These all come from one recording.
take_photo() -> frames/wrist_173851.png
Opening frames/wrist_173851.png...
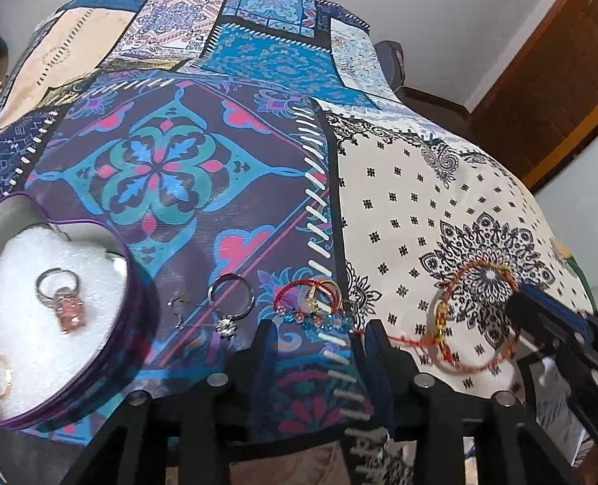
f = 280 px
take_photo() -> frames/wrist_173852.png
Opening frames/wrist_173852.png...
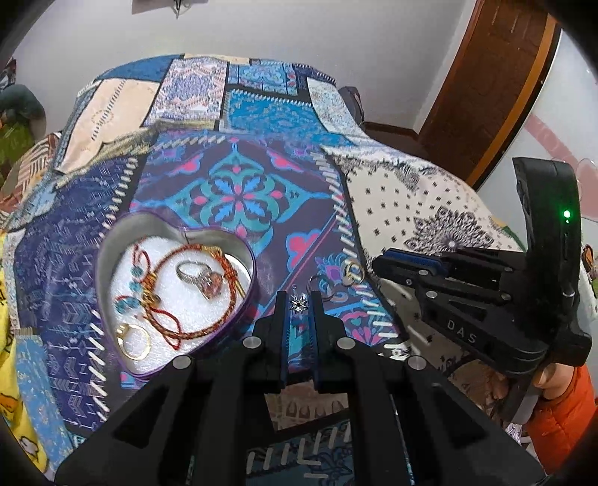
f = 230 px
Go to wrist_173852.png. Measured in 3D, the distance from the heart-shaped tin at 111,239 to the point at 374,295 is 19.7 cm.
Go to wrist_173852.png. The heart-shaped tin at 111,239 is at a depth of 10.8 cm.
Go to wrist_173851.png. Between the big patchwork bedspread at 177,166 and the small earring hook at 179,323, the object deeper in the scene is the big patchwork bedspread.
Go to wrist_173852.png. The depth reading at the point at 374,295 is 17.8 cm.
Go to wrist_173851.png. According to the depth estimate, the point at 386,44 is 113.5 cm from the camera.
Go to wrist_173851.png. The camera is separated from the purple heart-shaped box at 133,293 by 8.8 cm.
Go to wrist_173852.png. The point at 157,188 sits 16.5 cm from the camera.
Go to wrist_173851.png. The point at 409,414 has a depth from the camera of 6.1 cm.
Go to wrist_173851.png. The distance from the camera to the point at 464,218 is 19.3 cm.
